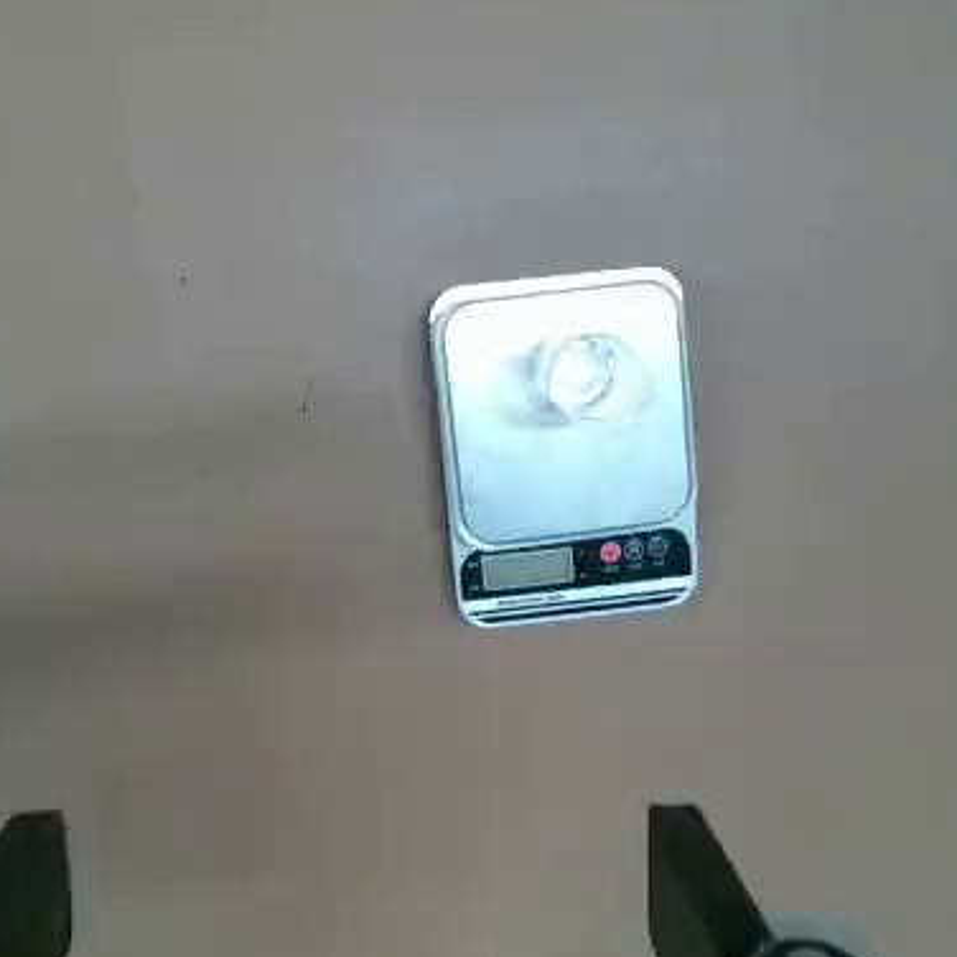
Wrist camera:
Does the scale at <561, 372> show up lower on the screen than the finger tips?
No.
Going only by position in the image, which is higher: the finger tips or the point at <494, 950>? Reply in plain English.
The finger tips are higher in the image.
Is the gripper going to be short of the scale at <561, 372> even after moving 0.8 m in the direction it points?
No.
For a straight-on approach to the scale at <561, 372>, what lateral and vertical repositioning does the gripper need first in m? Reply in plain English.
Go 0.086 m to the right and 0.061 m up.
